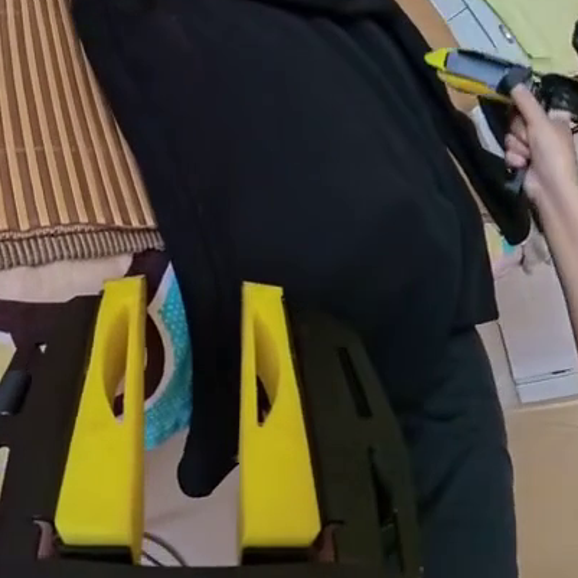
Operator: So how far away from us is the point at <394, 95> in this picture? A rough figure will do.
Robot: Around 0.52 meters.
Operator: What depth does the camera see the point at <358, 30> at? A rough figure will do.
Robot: Around 0.52 meters.
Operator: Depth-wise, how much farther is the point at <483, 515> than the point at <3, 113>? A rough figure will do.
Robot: Around 0.26 meters.
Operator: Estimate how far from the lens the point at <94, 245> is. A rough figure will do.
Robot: Around 0.20 meters.
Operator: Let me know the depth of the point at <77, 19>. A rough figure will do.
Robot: Around 0.24 meters.
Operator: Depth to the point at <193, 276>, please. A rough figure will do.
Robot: Around 0.23 meters.
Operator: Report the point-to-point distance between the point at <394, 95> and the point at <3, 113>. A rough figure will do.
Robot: Around 0.48 meters.
